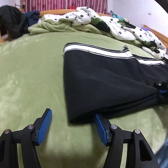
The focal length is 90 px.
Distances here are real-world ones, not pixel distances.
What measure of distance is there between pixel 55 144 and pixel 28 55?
30.9 centimetres

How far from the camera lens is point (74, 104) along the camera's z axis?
11.5 cm

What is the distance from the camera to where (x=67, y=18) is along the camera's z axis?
0.55 metres

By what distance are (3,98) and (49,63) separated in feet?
0.50

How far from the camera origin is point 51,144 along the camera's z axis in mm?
84

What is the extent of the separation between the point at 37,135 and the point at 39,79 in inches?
5.44

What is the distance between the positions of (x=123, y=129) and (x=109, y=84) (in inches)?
3.05

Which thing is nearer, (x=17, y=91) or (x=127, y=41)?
(x=17, y=91)

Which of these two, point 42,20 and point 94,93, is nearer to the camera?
point 94,93

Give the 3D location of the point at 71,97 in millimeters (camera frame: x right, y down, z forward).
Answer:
(-19, 21, 125)

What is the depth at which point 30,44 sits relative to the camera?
0.36 meters

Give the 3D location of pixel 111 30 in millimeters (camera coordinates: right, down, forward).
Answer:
(272, -488, 636)

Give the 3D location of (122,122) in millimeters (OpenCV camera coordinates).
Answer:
(67, 63, 122)

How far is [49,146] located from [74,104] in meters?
0.07

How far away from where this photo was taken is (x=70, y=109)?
0.375 ft

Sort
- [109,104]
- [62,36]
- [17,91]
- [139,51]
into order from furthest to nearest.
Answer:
[139,51], [62,36], [17,91], [109,104]

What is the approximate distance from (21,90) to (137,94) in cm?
22.5

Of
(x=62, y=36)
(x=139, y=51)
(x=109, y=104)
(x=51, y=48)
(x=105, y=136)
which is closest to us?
(x=105, y=136)

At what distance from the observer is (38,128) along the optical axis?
2.59 inches

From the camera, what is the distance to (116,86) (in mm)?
134

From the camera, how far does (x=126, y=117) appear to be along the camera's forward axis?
5.12 inches

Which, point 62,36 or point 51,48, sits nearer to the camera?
point 51,48

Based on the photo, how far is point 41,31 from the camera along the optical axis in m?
0.58
